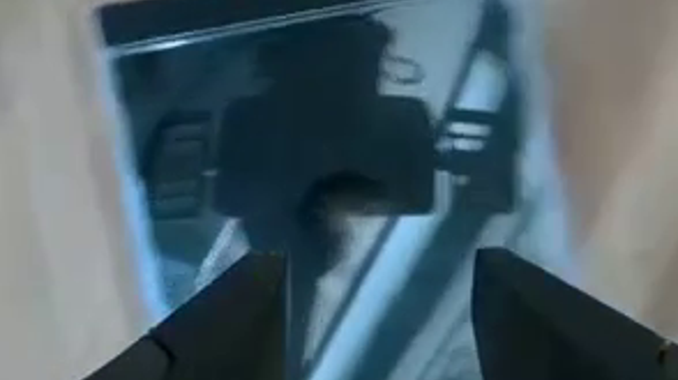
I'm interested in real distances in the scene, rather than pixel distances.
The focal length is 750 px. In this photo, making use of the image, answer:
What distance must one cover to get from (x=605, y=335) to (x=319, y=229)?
0.512 ft

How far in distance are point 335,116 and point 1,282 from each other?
0.379ft

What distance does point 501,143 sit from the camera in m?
0.230

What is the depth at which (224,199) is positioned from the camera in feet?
0.744

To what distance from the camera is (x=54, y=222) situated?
229 millimetres

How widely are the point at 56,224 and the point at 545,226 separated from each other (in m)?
0.152

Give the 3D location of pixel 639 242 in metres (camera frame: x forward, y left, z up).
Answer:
(0.240, -0.096, -0.017)

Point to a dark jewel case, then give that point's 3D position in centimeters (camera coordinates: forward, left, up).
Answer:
(321, 261), at (23.1, 0.5, -2.2)

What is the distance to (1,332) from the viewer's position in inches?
9.17

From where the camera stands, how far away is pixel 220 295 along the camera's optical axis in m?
0.086

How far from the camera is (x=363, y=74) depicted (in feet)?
0.736

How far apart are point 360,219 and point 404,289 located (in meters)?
0.026

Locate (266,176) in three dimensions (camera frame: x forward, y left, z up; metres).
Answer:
(0.226, 0.022, 0.004)

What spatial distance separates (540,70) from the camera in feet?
0.761

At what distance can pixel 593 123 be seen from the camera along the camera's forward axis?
235 mm
